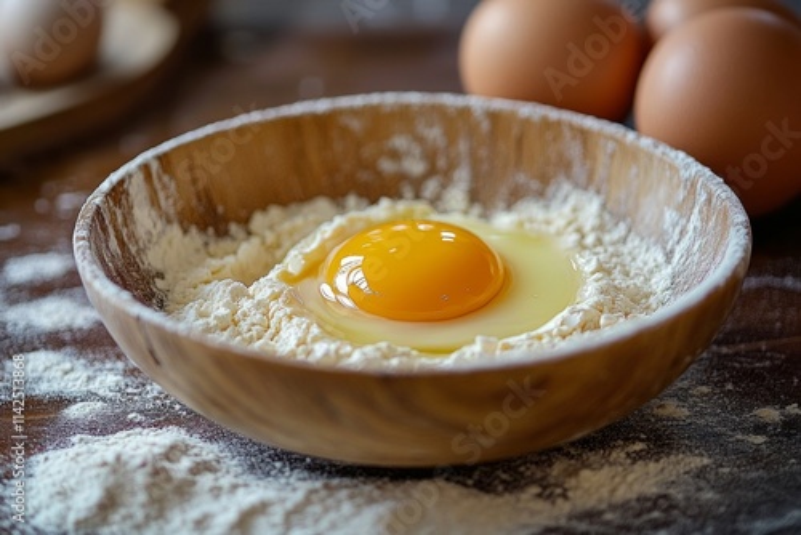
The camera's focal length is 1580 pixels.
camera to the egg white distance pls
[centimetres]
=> 37.6
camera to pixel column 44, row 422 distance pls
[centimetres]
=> 37.7
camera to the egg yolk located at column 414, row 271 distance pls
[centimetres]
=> 37.5
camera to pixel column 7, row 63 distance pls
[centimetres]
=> 53.2
